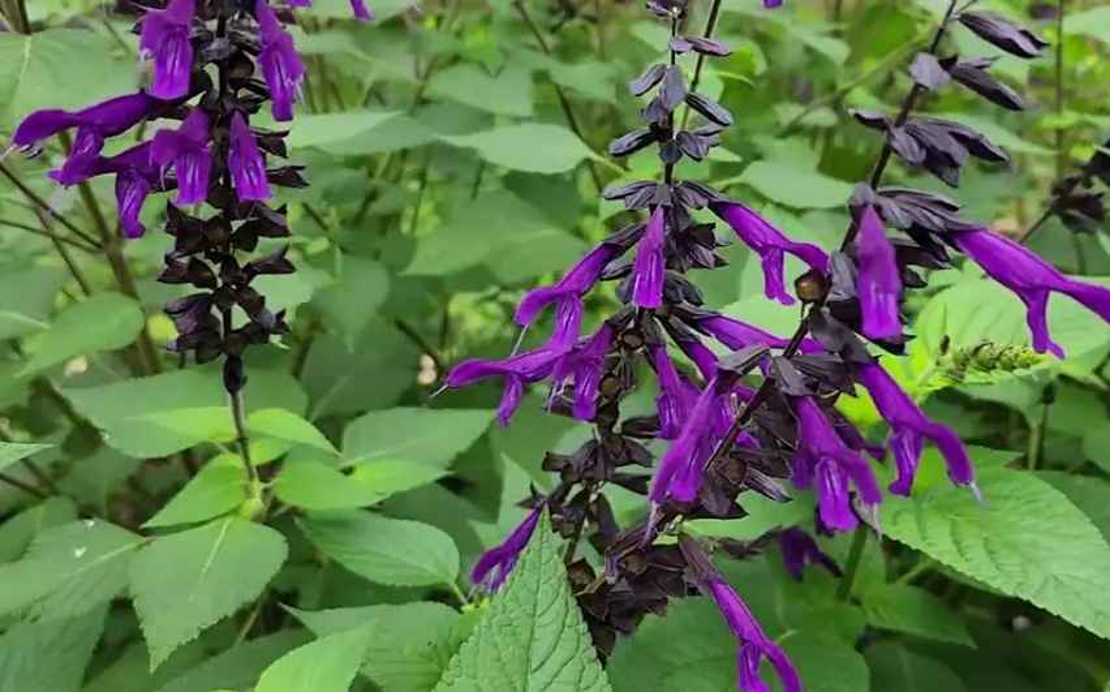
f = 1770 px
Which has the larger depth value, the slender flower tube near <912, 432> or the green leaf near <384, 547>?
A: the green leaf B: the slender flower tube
A

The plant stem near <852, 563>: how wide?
3 millimetres.

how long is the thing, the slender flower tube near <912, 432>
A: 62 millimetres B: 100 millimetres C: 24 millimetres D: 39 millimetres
D

